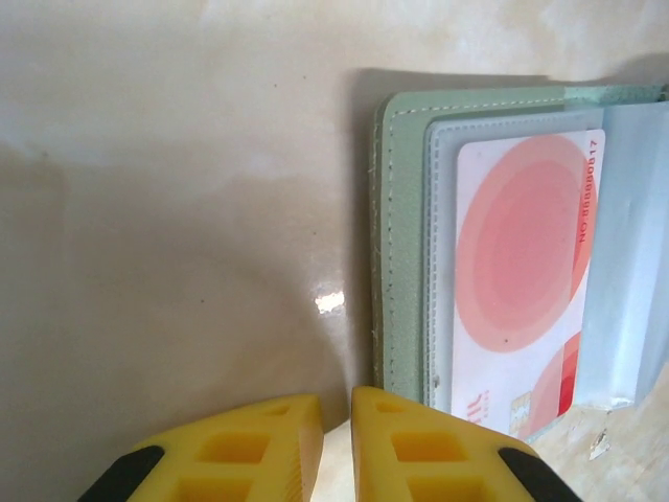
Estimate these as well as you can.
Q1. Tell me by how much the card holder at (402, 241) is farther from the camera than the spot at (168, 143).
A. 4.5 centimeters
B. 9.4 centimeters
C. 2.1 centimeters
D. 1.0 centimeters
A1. C

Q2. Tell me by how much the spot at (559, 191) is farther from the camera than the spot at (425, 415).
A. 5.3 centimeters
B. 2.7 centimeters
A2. B

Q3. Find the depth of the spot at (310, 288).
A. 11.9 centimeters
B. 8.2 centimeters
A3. B

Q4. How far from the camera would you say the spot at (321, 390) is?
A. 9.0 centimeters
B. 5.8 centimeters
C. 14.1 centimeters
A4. A

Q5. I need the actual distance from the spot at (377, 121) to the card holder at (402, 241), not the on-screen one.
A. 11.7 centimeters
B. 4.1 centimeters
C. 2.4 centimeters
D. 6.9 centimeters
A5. C

